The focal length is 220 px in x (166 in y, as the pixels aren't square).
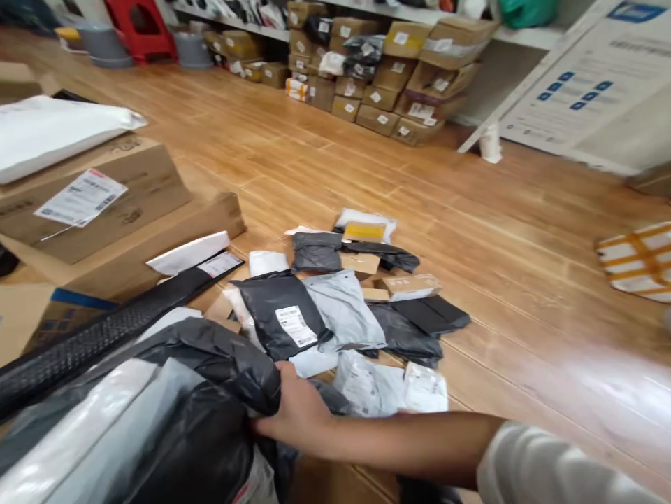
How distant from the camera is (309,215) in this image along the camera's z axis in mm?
934

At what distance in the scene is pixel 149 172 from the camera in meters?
0.400

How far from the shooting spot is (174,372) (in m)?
0.196

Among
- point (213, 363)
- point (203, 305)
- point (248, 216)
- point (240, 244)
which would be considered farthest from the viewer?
point (248, 216)

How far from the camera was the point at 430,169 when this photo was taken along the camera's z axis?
1.381m

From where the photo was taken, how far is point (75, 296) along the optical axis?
0.403m

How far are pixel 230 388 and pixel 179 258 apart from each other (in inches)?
18.50

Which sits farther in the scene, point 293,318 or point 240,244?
point 240,244

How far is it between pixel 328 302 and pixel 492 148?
1746 millimetres

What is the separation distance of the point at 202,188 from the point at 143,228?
0.813 feet

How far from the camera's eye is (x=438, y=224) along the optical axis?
114.0 cm

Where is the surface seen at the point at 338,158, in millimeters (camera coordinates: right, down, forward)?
(8, -687, 1218)

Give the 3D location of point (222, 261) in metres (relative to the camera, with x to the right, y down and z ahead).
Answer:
(-0.376, 0.041, 0.676)

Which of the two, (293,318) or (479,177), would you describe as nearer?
(293,318)

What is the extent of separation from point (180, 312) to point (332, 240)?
1.556 feet

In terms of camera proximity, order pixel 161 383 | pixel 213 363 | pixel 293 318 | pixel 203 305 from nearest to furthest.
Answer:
pixel 161 383, pixel 213 363, pixel 293 318, pixel 203 305

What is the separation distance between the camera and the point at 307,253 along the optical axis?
61.0 centimetres

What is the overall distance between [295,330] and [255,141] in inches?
51.85

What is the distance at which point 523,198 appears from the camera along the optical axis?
144.3 cm

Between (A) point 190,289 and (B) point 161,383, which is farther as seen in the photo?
(A) point 190,289

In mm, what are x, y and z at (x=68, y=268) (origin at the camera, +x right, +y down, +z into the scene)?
(-557, 47, 378)

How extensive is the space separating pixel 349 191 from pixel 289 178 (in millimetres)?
301

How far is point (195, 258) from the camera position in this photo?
1.972 feet
